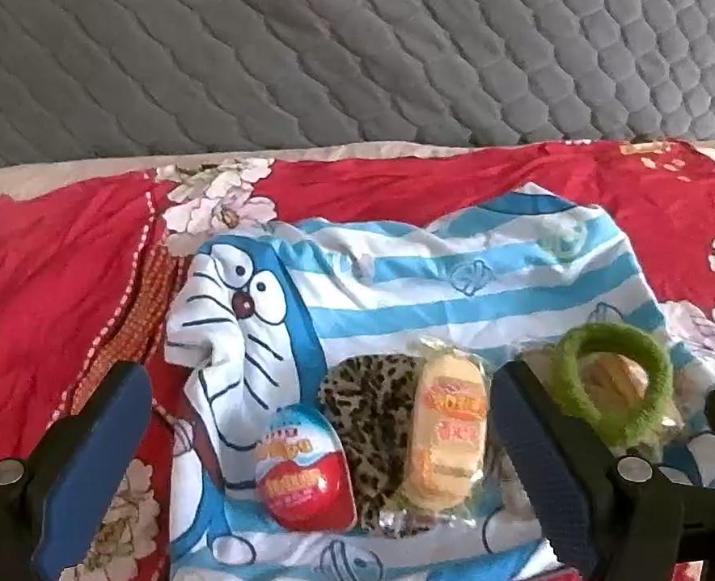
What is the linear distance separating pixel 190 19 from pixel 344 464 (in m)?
0.42

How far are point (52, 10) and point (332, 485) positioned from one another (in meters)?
0.49

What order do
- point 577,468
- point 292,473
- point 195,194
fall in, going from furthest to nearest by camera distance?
point 195,194 > point 292,473 > point 577,468

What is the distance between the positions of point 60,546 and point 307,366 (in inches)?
10.23

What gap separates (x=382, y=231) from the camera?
1.164ft

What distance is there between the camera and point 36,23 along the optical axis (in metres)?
0.38

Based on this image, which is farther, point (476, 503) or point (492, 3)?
point (492, 3)

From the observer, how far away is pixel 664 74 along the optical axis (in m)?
0.53

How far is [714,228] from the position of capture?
39.5 cm

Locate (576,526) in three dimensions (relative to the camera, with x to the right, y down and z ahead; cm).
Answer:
(3.8, 4.1, 7.4)

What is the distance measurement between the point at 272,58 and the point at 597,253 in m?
0.35

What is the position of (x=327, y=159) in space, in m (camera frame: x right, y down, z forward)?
(-0.031, -0.135, 0.504)

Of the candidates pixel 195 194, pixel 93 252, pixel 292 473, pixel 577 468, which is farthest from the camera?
pixel 195 194

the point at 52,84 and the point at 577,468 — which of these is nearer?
the point at 577,468

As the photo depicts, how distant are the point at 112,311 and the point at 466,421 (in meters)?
0.25

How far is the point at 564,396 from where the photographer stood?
24.6 cm

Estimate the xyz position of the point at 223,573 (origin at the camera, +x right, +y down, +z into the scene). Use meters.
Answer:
(-0.057, 0.130, 0.195)

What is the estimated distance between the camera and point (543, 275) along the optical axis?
34.1cm

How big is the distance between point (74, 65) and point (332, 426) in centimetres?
43.5

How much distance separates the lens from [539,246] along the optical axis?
1.112 ft

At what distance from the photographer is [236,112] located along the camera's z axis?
488mm

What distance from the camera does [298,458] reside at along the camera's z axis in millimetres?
234

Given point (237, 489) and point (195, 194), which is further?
point (195, 194)
